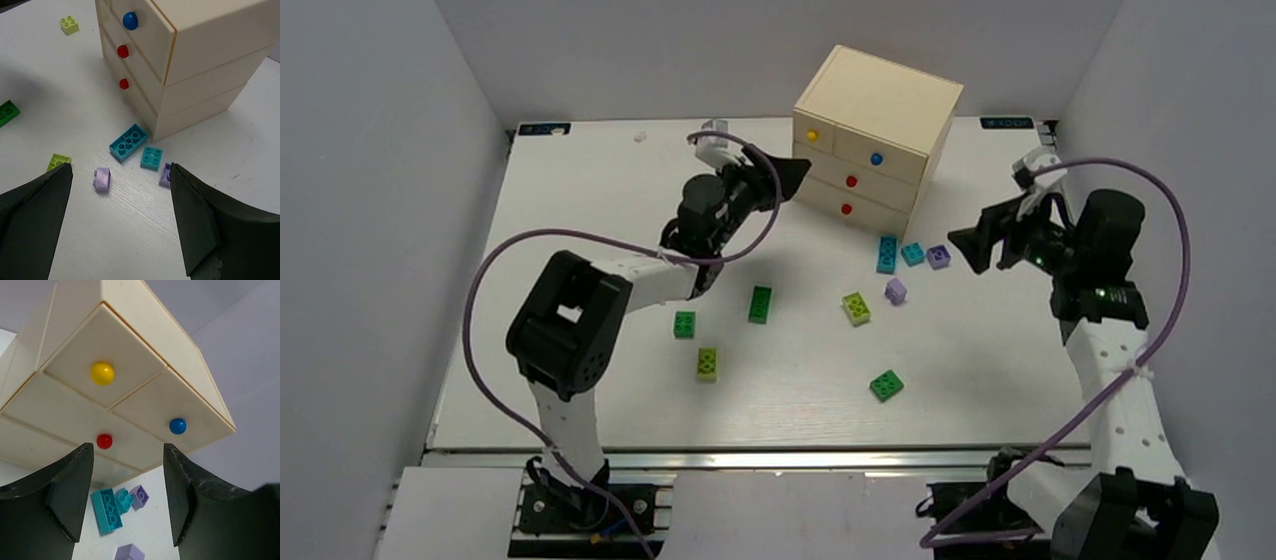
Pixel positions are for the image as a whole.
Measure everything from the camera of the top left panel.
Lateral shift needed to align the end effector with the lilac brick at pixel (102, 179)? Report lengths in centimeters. Left: 3.8 cm.
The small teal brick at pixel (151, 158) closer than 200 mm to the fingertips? No.
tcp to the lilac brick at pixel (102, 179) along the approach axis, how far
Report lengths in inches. 3.9 in.
